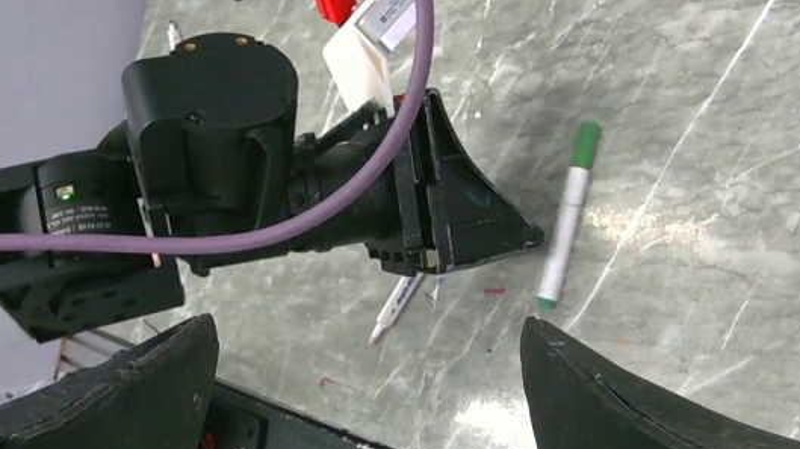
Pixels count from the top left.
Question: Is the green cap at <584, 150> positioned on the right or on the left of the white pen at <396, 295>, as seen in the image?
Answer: right

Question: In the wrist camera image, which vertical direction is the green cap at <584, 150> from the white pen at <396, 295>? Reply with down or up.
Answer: up

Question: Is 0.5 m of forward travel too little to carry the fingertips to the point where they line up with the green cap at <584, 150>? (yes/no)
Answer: no

